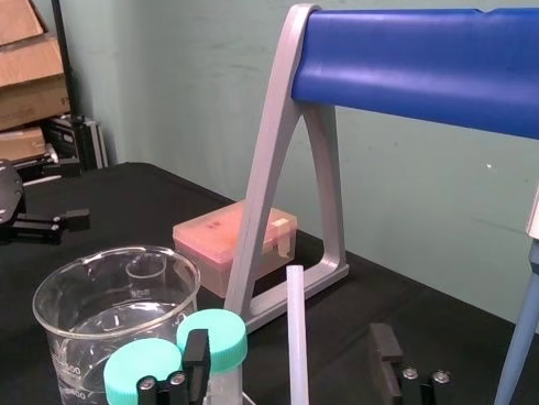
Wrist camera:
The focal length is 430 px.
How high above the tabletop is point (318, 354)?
About 0.000 m.
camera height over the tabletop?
About 0.269 m.
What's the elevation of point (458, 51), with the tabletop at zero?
About 0.246 m.
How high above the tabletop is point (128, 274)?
About 0.103 m.
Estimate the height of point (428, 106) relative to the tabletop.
About 0.213 m.
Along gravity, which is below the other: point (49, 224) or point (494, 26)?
Point (49, 224).
